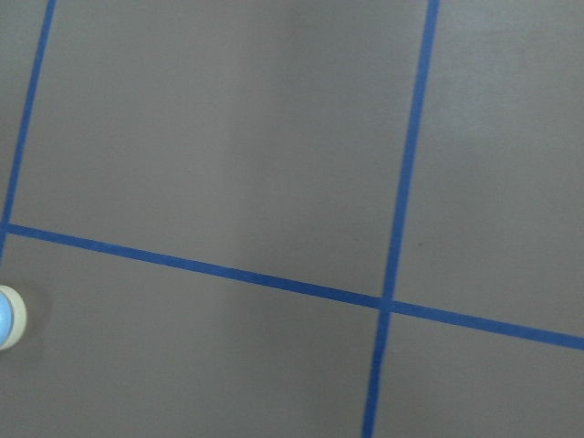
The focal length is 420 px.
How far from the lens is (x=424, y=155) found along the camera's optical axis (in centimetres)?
37.5

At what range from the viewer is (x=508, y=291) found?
0.354m

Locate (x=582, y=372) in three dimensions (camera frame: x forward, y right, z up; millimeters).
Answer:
(341, 237, -127)

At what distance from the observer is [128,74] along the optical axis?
427 millimetres

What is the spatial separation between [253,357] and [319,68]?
27.4 cm

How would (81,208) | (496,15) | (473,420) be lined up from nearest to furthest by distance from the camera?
(473,420), (496,15), (81,208)

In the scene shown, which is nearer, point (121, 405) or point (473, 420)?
point (473, 420)

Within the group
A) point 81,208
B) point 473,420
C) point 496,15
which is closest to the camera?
point 473,420

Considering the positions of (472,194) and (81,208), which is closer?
(472,194)

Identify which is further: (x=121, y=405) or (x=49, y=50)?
(x=49, y=50)

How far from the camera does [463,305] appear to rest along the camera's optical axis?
35.9 cm

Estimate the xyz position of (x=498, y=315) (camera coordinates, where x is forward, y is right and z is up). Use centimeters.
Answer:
(35.4, 17.4, -8.2)

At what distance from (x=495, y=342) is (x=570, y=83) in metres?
0.230

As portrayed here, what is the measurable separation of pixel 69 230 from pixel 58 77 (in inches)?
6.41

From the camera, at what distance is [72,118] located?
1.420 ft

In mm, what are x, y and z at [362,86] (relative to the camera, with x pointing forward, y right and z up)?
(388, 65, 121)

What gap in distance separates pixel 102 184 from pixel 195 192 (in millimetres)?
98

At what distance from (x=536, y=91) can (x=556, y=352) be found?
0.221 meters

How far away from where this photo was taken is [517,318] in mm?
351

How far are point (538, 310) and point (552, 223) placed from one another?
0.244 ft

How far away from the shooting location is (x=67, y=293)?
0.416m

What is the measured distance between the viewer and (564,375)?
343 millimetres

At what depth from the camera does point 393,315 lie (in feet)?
1.204
